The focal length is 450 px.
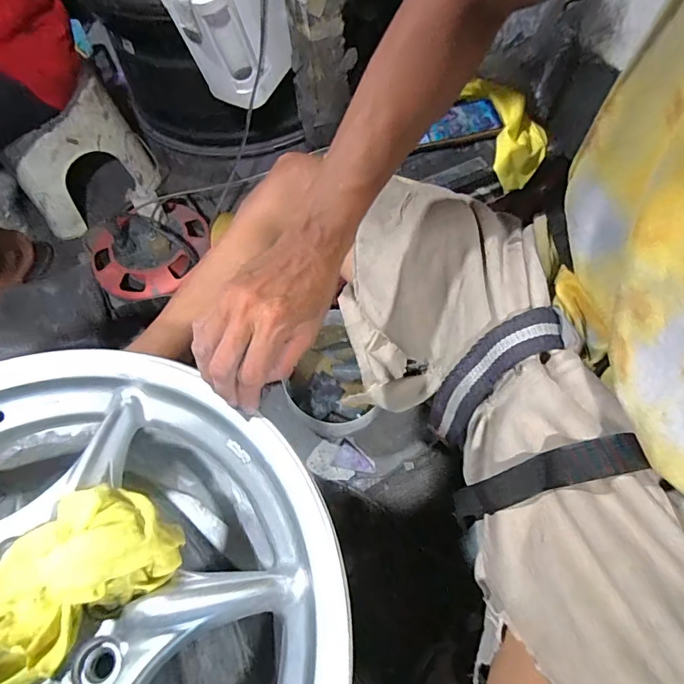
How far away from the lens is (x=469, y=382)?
38.9 cm

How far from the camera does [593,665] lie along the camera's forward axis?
26.7 cm

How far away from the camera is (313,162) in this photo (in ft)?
1.69

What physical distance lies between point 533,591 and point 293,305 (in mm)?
254

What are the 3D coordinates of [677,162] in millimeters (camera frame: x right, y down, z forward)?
(167, -90, 231)

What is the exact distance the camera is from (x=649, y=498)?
0.30 m

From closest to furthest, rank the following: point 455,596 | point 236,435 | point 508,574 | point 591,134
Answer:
point 591,134 → point 508,574 → point 236,435 → point 455,596

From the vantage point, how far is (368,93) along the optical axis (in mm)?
349

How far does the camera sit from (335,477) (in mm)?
650

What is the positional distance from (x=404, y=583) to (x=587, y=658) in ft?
1.12

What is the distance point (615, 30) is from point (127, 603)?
0.77 m

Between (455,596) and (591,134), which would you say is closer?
(591,134)

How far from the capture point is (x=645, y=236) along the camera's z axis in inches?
10.24

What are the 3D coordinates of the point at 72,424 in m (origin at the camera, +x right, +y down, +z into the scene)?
(-0.248, 0.075, 0.409)

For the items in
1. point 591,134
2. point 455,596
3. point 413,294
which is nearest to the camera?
point 591,134

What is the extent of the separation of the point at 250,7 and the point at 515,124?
1.308 ft

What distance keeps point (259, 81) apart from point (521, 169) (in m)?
0.39

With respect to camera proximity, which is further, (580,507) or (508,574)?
(508,574)

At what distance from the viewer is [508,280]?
404 mm

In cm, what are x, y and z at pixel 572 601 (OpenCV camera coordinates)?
(14.1, 15.9, 29.3)

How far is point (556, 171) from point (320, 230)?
49.5 cm

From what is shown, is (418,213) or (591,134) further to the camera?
(418,213)

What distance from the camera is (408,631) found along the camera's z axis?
1.825 feet
